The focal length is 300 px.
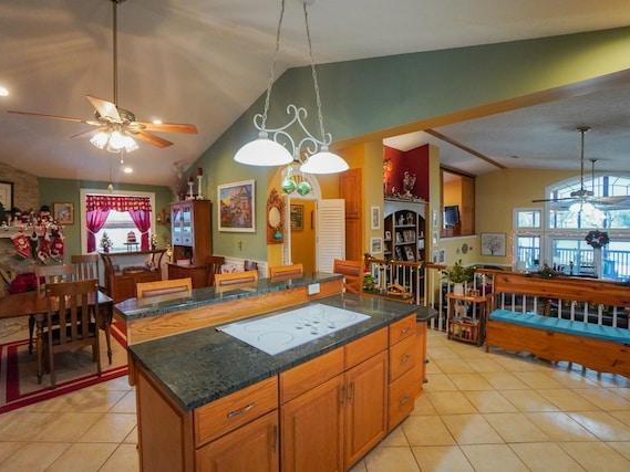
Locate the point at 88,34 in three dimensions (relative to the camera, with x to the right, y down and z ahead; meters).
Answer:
(-2.09, -1.85, 2.74)

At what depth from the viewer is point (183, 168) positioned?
227 inches

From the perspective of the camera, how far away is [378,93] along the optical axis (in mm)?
2935

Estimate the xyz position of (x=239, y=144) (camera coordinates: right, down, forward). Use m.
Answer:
(-1.16, -1.41, 4.60)

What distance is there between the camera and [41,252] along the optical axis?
4.97 meters

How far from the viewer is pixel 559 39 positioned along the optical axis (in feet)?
6.67

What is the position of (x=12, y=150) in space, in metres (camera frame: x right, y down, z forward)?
(-4.44, -1.25, 4.35)

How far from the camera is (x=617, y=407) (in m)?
2.42

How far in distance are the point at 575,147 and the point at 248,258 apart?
5.78 metres

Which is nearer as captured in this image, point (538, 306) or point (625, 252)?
point (538, 306)

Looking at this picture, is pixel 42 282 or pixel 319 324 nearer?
pixel 319 324

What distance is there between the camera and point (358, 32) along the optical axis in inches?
94.4

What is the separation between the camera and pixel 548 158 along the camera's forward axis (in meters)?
6.43

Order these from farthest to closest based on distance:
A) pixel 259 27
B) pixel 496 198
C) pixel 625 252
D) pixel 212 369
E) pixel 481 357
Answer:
pixel 496 198, pixel 625 252, pixel 481 357, pixel 259 27, pixel 212 369

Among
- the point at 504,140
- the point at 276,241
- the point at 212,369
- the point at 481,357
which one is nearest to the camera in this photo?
the point at 212,369

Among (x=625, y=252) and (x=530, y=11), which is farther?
(x=625, y=252)

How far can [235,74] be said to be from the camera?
372 cm

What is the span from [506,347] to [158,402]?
348 cm

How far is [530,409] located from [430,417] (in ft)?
2.77

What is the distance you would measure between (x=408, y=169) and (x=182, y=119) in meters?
4.55

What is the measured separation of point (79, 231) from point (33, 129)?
7.00ft

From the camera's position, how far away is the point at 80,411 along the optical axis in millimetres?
2407

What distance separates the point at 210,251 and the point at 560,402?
480 centimetres
